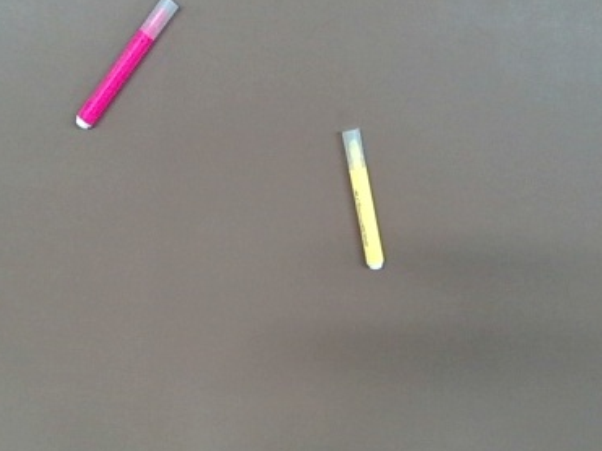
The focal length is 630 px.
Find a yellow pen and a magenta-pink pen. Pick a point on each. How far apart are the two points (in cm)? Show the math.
Yellow pen: pixel (352, 140), depth: about 56.4 cm
Magenta-pink pen: pixel (140, 42), depth: about 53.7 cm
Offset in the image plane: about 20.3 cm
Depth offset = 56.4 - 53.7 = 2.7 cm
Straight-line distance = sqrt(offset in the image plane^2 + depth offset^2) = sqrt(20.3^2 + 2.7^2) = 20.5 cm
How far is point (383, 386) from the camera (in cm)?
64.0
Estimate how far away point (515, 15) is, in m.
0.540
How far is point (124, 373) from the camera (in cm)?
63.2
